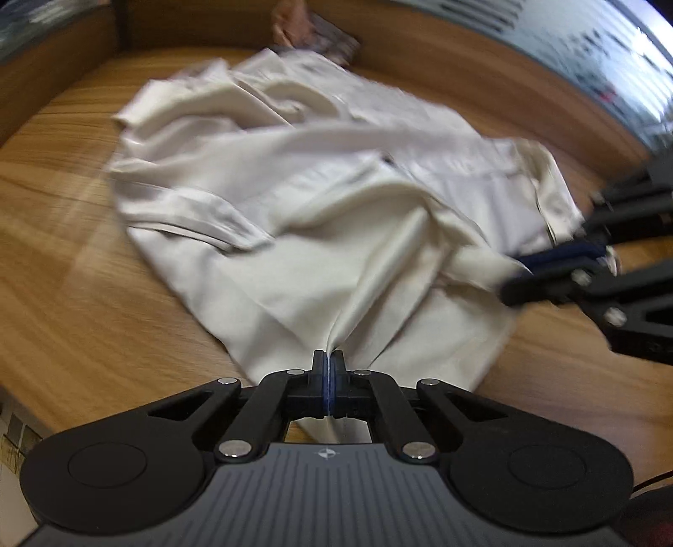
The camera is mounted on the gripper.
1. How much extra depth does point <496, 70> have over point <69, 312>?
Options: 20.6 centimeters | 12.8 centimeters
20.6 centimeters
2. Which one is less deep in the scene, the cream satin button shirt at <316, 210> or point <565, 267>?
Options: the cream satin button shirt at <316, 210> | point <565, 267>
point <565, 267>
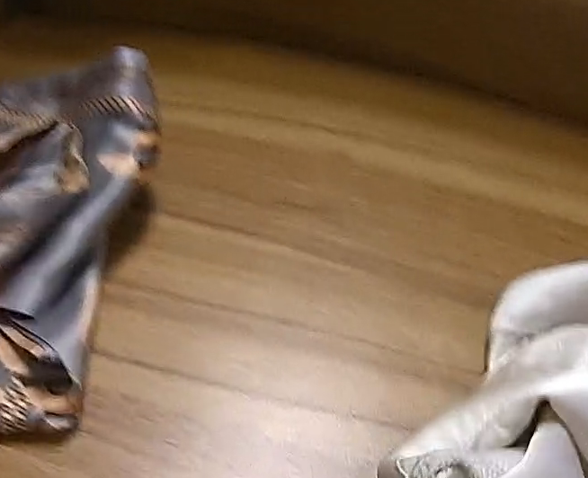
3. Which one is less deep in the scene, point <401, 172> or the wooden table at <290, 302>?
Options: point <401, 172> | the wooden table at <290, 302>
the wooden table at <290, 302>
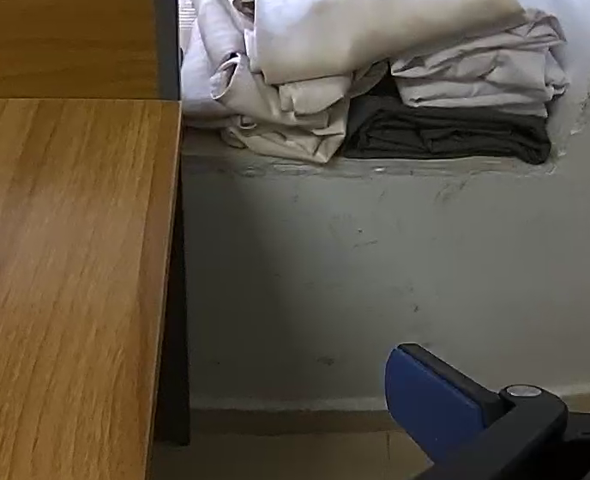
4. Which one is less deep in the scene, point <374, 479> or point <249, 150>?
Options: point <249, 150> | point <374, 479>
point <249, 150>
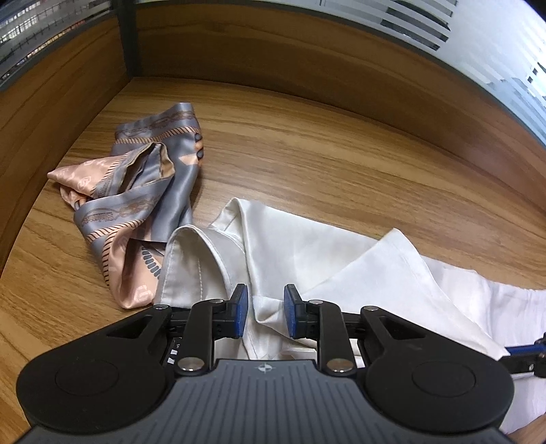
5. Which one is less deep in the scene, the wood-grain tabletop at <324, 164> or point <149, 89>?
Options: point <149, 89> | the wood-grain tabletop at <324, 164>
the wood-grain tabletop at <324, 164>
